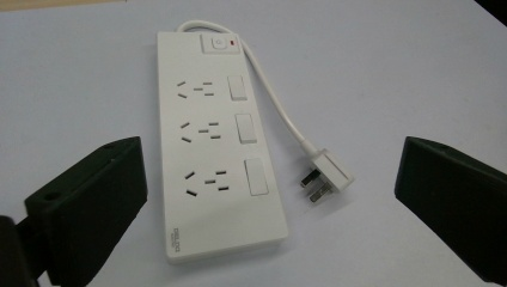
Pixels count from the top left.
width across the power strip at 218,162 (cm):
8.2
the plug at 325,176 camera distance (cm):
20.8
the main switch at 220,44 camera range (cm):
25.9
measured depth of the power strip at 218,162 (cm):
20.0
